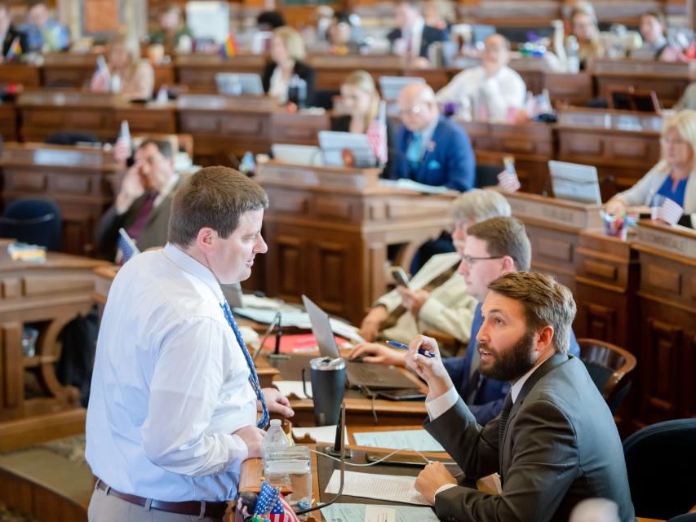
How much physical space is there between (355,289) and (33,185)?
13.1 feet

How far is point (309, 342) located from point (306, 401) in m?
1.32

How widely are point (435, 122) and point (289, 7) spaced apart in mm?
16950

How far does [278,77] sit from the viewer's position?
17645mm

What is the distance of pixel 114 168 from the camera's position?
13.5 metres

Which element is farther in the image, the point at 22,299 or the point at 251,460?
the point at 22,299

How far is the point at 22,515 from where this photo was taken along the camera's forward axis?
842 centimetres

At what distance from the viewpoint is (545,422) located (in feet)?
12.3

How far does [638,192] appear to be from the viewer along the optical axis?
983 cm

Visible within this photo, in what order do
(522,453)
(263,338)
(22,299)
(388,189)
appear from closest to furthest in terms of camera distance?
(522,453) < (263,338) < (22,299) < (388,189)

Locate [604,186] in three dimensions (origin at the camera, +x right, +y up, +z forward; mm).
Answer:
(1573, 458, 12584)

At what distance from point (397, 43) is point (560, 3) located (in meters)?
4.29

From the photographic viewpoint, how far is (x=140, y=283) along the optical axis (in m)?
4.08

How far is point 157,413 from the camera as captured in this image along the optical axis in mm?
3776

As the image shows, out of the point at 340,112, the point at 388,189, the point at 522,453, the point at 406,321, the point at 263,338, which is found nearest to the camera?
the point at 522,453

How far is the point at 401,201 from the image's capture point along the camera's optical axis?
36.3 feet

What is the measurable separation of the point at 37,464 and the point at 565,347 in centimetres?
504

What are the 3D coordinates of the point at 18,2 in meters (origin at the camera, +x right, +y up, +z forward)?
(-4.96, 3.90, 30.91)

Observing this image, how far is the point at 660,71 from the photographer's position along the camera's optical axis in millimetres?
15360

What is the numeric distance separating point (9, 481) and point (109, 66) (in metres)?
12.1

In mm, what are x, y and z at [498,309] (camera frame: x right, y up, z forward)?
(301, -97, 4084)

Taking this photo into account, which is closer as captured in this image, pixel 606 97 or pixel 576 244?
pixel 576 244
